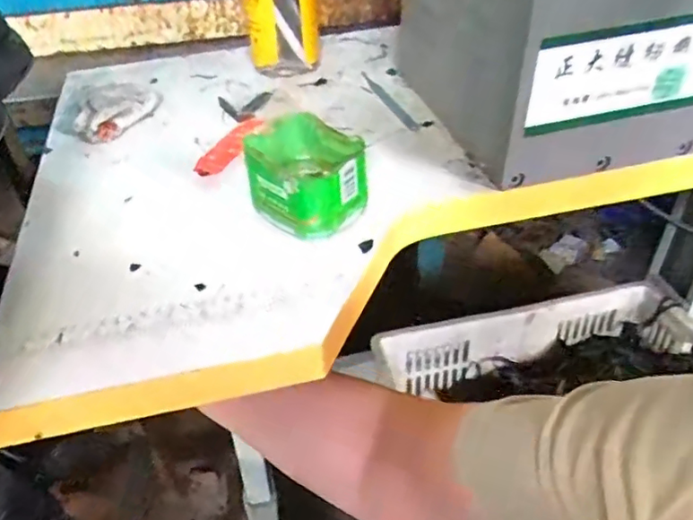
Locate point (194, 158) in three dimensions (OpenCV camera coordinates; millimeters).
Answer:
(-150, -100, 562)

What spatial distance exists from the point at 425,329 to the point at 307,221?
0.58 metres

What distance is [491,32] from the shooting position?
579 millimetres

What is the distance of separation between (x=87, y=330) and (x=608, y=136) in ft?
1.43

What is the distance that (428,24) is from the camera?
0.62m

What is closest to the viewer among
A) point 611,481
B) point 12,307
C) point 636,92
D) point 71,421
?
point 611,481

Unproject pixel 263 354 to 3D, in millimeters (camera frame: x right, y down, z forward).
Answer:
(-55, 62, 377)

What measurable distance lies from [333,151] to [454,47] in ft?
0.83

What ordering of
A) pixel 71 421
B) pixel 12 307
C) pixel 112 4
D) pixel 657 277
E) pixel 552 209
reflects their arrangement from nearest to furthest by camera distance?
pixel 71 421, pixel 12 307, pixel 552 209, pixel 112 4, pixel 657 277

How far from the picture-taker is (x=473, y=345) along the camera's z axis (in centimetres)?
102.3

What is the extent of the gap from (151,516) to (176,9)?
0.85 m

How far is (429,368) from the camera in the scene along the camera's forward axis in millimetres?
1024

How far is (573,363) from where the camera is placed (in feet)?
3.51

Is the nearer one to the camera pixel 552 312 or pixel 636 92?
pixel 636 92

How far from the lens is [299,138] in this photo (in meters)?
0.48

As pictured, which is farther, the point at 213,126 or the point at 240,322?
the point at 213,126

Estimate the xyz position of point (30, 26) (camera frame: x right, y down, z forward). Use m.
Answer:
(-0.491, -0.363, 0.872)

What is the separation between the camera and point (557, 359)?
3.470ft

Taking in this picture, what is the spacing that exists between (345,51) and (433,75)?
12.5 centimetres

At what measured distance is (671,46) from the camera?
0.44m

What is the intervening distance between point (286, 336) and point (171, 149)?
11.19 inches

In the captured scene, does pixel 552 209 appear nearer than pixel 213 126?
Yes

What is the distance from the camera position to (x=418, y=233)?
20.12 inches
